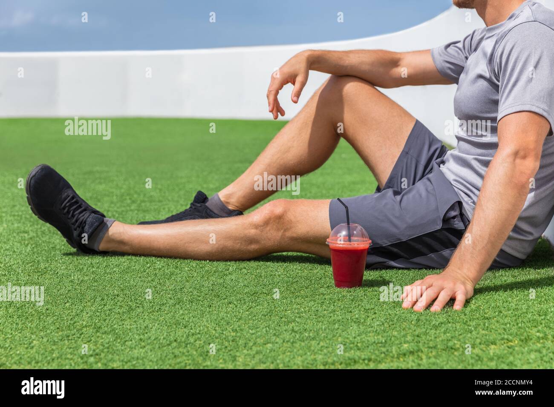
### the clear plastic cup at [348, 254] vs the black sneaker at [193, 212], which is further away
The black sneaker.

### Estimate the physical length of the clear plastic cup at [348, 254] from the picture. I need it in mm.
150 mm.

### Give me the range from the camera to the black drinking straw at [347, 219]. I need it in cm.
213.9 cm.

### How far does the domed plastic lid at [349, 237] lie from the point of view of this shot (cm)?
207.3 cm.

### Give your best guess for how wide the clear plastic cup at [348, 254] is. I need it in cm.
8.3 cm.

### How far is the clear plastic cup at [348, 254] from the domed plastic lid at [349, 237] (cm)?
4.0 cm.

